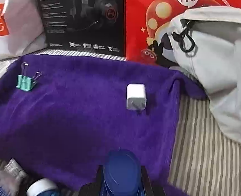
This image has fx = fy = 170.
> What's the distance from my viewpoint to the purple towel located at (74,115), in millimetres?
249 millimetres.
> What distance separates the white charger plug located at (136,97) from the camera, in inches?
9.3 inches.
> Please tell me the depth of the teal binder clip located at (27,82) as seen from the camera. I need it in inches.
11.5 inches.
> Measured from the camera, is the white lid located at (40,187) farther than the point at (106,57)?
No.
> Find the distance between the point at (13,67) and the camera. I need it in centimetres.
31.4 centimetres.
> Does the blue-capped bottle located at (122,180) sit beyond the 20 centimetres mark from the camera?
No.
